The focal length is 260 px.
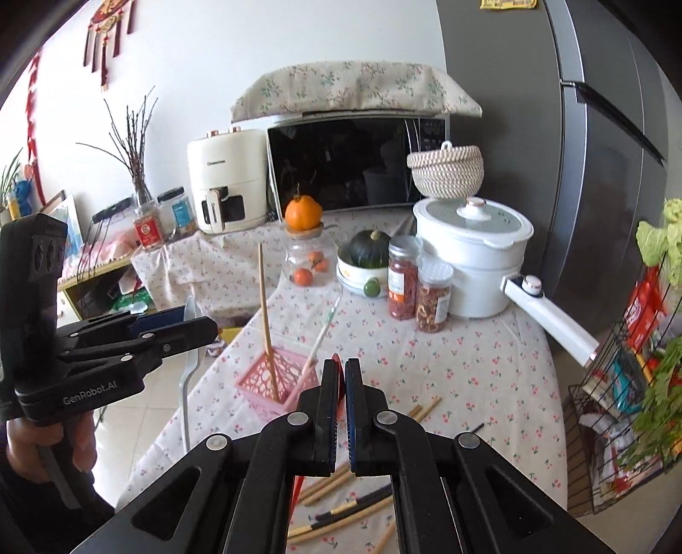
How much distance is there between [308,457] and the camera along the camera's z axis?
2.50 inches

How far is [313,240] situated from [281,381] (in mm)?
316

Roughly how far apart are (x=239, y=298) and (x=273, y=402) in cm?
57.1

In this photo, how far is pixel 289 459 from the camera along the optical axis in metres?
0.061

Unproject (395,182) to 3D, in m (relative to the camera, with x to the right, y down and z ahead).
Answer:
(0.136, -0.307, 0.628)

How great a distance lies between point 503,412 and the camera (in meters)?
0.305

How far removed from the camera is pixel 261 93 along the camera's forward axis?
415 millimetres

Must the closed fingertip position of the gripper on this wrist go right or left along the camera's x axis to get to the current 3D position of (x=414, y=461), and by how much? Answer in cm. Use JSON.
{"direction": "right", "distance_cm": 1.7}

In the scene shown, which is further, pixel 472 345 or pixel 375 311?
pixel 375 311

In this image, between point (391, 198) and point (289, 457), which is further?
point (391, 198)

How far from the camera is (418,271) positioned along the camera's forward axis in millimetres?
403

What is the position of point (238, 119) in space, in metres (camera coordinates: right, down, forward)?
(-0.220, -0.380, 0.425)

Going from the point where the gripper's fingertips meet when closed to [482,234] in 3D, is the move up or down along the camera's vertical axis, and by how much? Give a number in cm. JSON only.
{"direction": "up", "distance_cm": 13.7}

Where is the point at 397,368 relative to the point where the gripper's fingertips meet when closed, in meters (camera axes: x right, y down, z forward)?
(0.084, 0.071, 0.270)

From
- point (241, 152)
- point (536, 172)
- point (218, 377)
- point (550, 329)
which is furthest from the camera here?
point (241, 152)

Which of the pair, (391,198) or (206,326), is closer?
(206,326)

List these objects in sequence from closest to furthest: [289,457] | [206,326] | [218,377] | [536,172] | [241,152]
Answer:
[289,457]
[206,326]
[218,377]
[536,172]
[241,152]

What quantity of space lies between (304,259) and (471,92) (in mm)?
755

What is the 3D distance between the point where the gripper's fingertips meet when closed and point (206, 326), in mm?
94

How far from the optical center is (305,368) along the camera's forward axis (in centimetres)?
29.3

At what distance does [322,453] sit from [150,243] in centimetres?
86.4

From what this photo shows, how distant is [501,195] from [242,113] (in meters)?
0.700

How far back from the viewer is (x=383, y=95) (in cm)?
46.4

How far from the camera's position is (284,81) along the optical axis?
0.417m

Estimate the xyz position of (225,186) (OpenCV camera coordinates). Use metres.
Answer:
(-0.317, -0.307, 0.608)

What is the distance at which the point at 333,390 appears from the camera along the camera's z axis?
0.093 m

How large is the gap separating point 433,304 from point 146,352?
39.5cm
